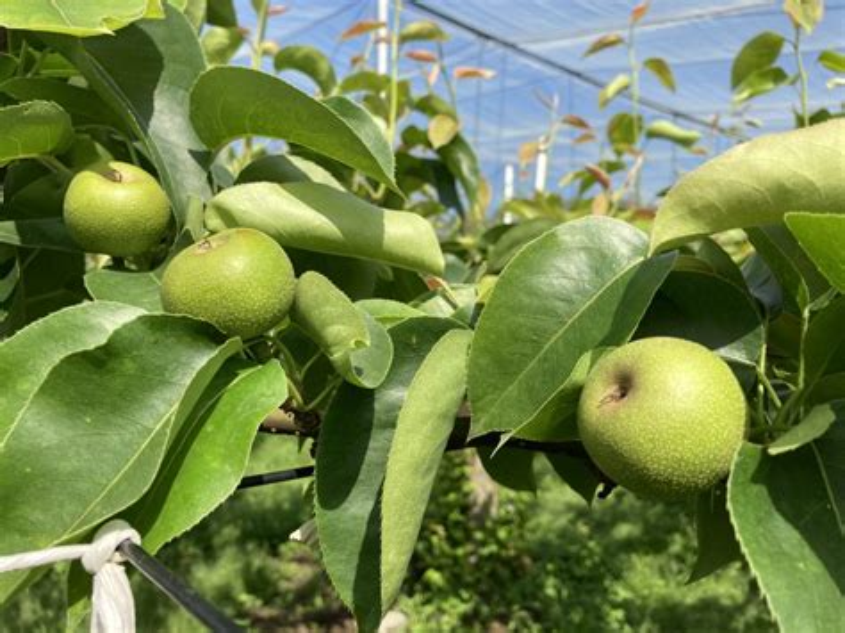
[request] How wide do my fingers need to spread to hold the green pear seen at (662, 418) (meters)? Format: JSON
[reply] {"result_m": 0.050}
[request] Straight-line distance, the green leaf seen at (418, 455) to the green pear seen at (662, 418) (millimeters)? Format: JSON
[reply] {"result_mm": 79}
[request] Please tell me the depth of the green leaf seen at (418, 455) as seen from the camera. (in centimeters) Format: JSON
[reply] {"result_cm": 45.2}
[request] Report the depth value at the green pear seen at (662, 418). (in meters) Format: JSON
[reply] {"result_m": 0.428}
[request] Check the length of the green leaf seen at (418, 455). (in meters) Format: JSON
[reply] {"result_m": 0.092}
